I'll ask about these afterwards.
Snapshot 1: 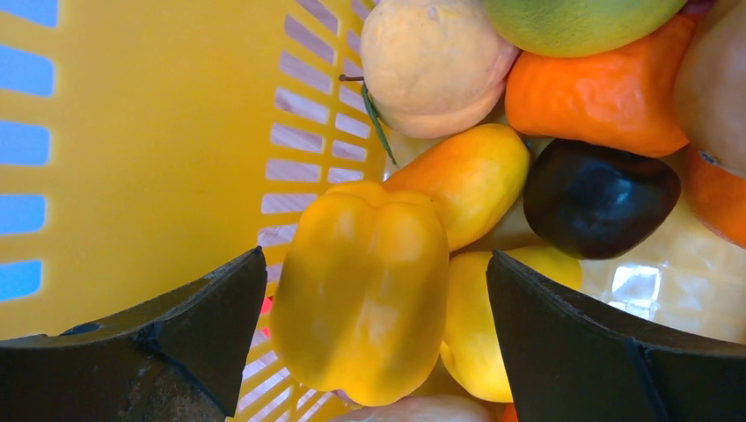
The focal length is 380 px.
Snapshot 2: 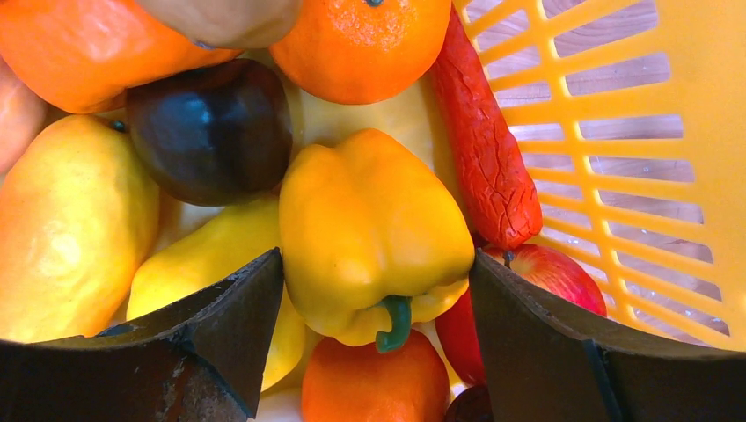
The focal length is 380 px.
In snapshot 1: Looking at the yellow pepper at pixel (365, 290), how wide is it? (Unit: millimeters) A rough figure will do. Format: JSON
{"estimate_mm": 64}
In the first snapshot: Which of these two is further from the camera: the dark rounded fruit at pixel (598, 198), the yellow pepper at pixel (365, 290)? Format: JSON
{"estimate": "dark rounded fruit"}
